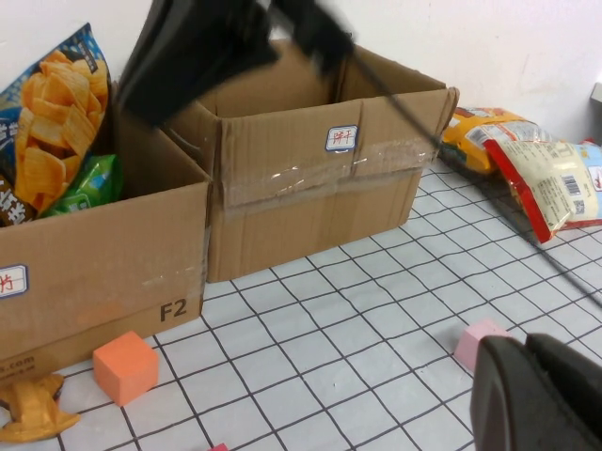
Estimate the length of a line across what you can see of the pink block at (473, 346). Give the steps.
Physical size: about 4.7 cm
Endpoints: (459, 360), (496, 325)
Size in the image = sqrt((496 - 459)^2 + (360 - 325)^2) = 51 px
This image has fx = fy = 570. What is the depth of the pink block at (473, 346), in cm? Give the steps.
Distance from the camera = focal length * physical size / size in the image = 570 * 4.7 / 51 = 52.5 cm
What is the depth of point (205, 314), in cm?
54.4
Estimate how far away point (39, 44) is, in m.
0.534
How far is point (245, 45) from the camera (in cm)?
26.2
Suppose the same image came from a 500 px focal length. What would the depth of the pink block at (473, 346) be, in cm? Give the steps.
Distance from the camera = focal length * physical size / size in the image = 500 * 4.7 / 51 = 46.1 cm
